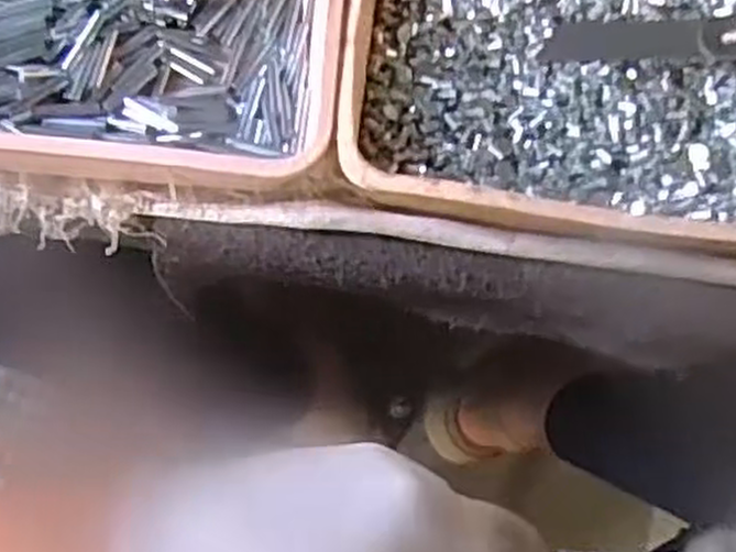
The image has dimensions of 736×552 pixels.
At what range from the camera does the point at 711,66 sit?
370mm

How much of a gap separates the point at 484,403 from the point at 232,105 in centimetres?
57.1

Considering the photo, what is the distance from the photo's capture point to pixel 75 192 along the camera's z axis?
340 mm

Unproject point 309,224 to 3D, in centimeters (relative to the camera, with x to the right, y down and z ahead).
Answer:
(-2.4, -2.1, 34.1)

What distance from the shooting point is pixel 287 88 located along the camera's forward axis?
1.144ft

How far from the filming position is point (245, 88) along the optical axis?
352 mm

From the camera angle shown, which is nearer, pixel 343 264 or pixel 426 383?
pixel 343 264

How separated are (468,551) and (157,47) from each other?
235mm

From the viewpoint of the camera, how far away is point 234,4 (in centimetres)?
35.9

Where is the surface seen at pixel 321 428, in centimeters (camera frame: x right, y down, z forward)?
(-4.2, 13.2, 74.8)

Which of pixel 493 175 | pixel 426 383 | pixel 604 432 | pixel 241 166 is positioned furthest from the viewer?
pixel 426 383

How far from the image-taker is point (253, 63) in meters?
0.356

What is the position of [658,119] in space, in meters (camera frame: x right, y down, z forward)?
(0.112, -0.062, 0.359)

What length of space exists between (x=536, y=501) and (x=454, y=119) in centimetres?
68.1

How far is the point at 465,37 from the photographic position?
361 mm

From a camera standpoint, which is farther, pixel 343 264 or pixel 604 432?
pixel 604 432

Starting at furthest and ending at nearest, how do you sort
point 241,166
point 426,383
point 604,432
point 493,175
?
point 426,383, point 604,432, point 493,175, point 241,166

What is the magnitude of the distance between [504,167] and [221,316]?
0.406 metres

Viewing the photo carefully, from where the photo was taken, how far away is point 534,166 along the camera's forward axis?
0.352m

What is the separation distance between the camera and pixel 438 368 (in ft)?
3.075

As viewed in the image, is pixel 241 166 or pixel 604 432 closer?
pixel 241 166

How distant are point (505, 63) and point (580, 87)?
0.031 metres

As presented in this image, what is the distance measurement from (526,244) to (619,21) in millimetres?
102
